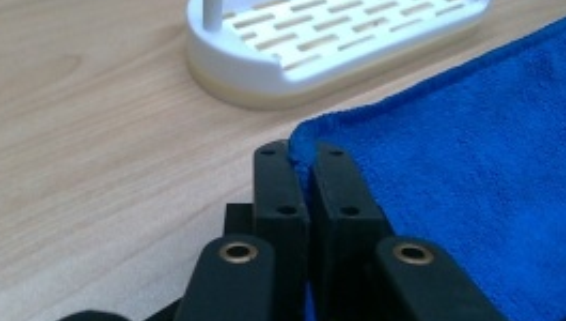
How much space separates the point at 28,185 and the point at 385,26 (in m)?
0.165

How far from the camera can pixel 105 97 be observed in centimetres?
18.3

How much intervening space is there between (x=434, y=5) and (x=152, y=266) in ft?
0.617

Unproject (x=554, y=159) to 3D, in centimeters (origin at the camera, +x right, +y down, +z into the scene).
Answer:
(10.4, 0.0, 18.5)

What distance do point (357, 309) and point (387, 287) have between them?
0.053 ft

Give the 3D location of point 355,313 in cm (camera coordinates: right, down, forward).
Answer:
(1.3, 2.7, 8.3)

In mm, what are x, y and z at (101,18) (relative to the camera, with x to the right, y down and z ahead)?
(-87, -68, 217)

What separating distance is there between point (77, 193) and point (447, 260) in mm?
123

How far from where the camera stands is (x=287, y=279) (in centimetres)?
8.2

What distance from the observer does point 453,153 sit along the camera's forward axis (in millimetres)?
180

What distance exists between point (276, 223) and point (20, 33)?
0.183 meters

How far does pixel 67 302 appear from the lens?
129 mm

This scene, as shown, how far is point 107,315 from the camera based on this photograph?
0.060 metres

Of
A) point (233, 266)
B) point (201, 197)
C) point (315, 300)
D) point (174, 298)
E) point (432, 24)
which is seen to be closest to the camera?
point (233, 266)

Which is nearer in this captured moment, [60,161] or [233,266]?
[233,266]

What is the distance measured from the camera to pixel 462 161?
17.8cm

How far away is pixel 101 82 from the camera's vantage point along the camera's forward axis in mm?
188

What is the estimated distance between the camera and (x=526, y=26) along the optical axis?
0.261m

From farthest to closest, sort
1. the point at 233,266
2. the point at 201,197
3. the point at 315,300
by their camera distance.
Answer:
the point at 201,197 > the point at 315,300 > the point at 233,266

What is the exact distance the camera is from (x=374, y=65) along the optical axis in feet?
0.682

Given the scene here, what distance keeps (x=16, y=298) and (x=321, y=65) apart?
13.5cm

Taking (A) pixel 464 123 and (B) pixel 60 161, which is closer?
(B) pixel 60 161

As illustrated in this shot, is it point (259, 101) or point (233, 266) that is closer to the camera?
point (233, 266)
